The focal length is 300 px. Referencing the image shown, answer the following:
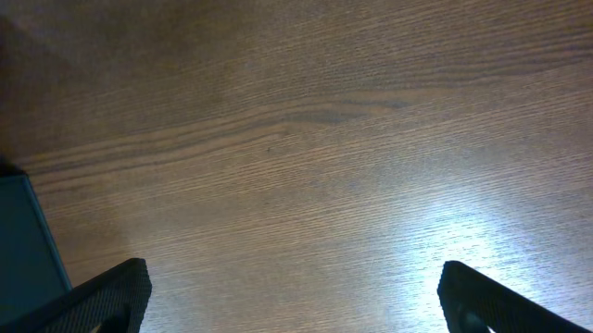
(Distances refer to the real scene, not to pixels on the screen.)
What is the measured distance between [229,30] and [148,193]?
0.157m

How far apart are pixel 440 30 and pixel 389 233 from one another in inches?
6.74

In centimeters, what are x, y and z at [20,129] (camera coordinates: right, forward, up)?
(-24.2, 26.4, 3.2)

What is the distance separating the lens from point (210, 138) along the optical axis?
257 millimetres

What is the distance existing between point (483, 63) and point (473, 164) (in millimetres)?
81

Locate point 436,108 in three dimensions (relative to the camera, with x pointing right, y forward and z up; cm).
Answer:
(11.6, 24.4, 4.6)

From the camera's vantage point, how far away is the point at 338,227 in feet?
0.862

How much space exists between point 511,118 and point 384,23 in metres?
0.129

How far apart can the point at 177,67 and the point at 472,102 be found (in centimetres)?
24.3

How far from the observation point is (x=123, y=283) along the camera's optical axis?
0.268ft

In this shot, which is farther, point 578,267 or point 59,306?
point 578,267

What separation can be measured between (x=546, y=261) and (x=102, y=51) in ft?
1.379

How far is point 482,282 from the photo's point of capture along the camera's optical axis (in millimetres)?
75

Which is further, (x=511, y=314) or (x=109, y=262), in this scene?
(x=109, y=262)

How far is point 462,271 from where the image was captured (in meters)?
0.083

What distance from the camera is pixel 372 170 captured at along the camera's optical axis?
25.4 cm

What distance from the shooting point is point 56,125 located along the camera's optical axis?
262 millimetres

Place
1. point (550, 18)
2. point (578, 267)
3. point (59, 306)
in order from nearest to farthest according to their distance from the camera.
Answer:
point (59, 306)
point (550, 18)
point (578, 267)

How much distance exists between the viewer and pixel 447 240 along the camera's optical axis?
0.260 metres

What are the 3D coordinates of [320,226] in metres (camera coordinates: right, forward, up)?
(0.023, 0.264, -0.053)

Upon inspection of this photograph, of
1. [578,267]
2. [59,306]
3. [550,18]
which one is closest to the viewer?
[59,306]

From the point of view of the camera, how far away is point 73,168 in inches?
10.53
